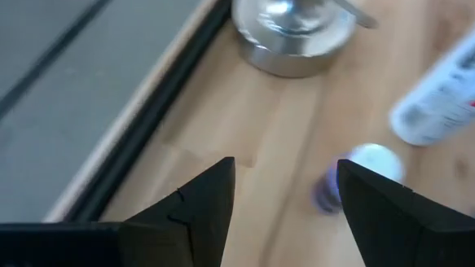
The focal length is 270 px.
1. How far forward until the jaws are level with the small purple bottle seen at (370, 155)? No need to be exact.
3 centimeters.
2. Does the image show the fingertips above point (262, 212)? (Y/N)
Y.
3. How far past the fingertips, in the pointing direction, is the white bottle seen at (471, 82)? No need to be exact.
7 centimeters.
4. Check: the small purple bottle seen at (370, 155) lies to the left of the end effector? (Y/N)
N.
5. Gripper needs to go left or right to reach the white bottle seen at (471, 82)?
Right.
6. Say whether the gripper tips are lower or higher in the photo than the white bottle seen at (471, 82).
Lower.
